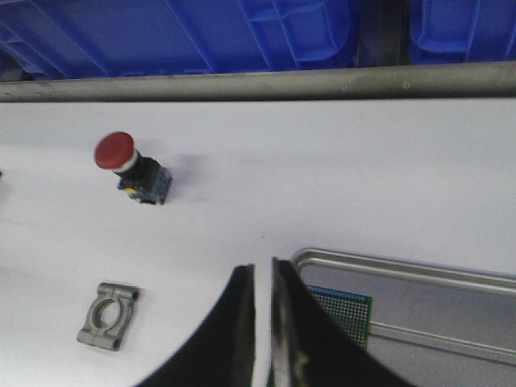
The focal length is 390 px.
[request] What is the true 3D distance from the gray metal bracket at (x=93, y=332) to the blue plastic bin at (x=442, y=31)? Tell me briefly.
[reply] Roughly 363 millimeters in a straight line.
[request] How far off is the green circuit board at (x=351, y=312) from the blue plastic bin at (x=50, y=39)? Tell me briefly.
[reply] I get 394 millimeters.
